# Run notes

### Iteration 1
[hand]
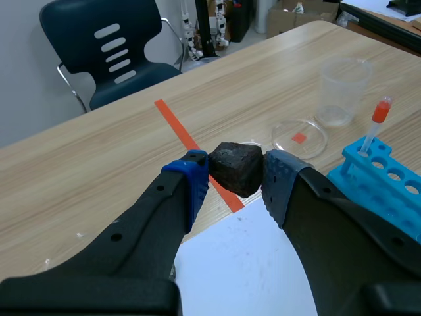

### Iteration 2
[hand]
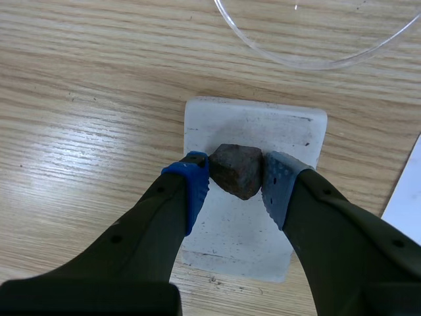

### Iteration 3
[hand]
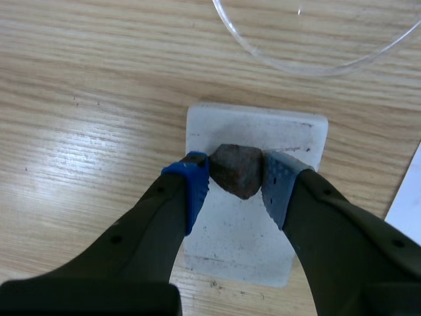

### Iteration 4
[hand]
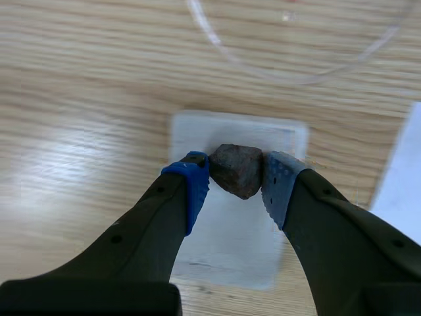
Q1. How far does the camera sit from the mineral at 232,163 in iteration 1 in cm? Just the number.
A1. 13

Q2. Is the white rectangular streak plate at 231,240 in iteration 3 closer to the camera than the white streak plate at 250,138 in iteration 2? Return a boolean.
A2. False

